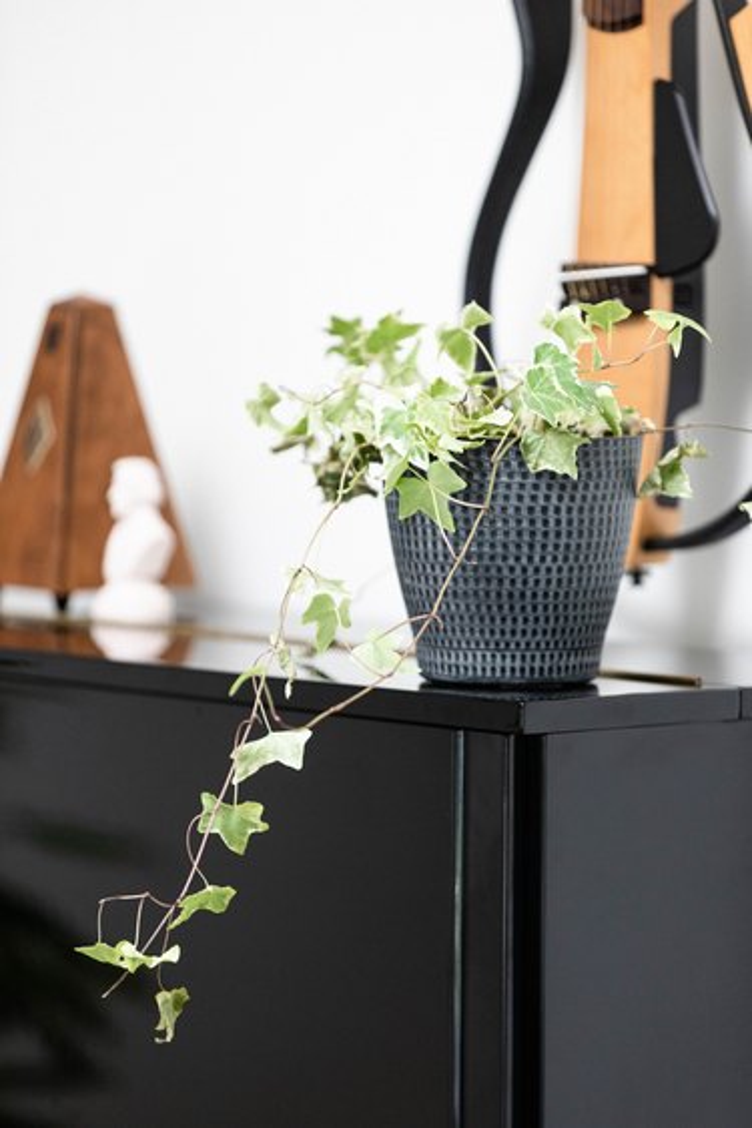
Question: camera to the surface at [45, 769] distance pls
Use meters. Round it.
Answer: About 1.7 m.

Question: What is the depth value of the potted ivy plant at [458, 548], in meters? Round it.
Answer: About 1.5 m.

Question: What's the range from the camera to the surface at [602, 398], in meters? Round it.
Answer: About 1.4 m.

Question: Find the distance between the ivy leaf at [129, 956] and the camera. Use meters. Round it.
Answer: About 1.4 m.

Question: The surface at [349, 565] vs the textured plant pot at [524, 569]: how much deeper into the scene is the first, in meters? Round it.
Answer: About 0.6 m.

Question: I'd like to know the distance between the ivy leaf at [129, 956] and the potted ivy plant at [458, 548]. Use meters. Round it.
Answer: About 0.3 m.

